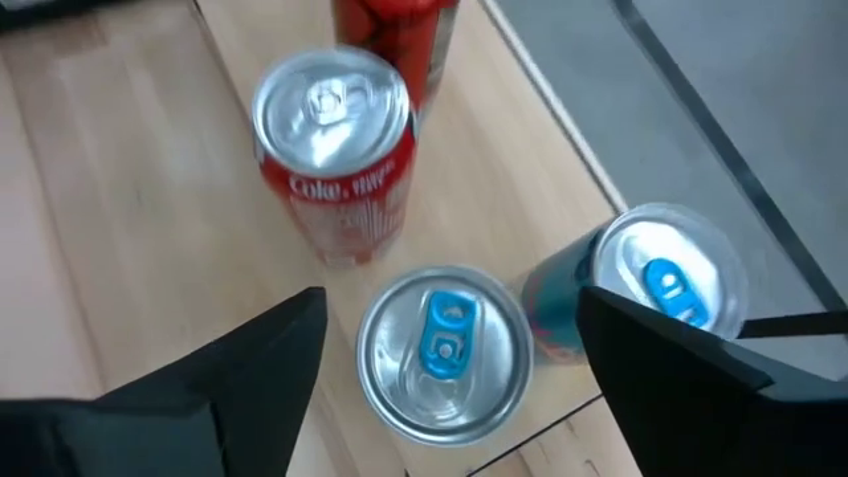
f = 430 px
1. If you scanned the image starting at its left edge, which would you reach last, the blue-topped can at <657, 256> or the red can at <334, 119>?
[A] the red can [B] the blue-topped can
B
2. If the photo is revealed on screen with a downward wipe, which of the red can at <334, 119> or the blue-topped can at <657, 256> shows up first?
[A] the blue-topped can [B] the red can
B
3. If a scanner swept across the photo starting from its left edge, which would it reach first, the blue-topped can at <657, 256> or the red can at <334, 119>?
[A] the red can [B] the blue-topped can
A
